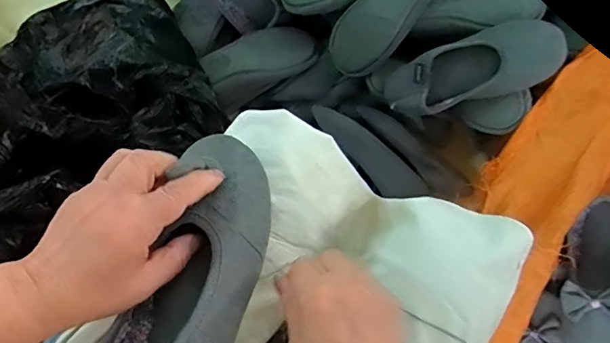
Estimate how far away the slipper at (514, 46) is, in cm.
67.9
